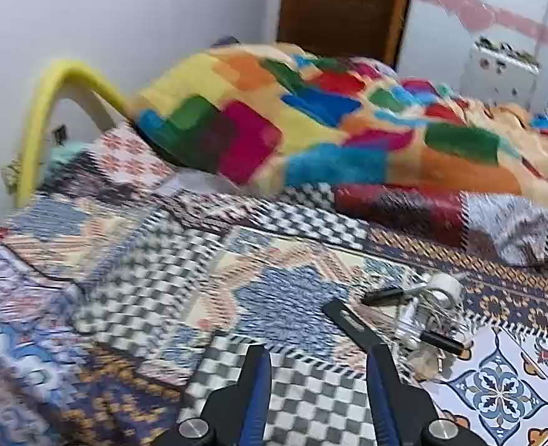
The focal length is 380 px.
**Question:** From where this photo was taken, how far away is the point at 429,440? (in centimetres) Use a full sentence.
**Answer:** The image puts the point at 429,440 at a depth of 6.8cm.

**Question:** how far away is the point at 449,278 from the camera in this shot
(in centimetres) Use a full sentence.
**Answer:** The image puts the point at 449,278 at a depth of 36.8cm.

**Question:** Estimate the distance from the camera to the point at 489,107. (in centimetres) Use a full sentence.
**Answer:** The distance from the camera to the point at 489,107 comes out to 118.5cm.

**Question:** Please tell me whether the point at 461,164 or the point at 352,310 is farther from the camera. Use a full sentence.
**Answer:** For the point at 461,164 versus the point at 352,310, the deeper object is the point at 461,164.

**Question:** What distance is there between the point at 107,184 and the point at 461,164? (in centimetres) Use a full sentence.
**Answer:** The real-world distance between the point at 107,184 and the point at 461,164 is approximately 61.8cm.

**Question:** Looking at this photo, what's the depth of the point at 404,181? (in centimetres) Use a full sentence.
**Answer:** The point at 404,181 has a depth from the camera of 58.4cm.

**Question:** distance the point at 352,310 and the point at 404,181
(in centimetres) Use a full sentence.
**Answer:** The point at 404,181 lies at a distance from the point at 352,310 of about 27.8cm.

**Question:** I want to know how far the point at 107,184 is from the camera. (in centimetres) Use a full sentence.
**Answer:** Along the camera's viewing axis, the point at 107,184 is 65.6cm out.

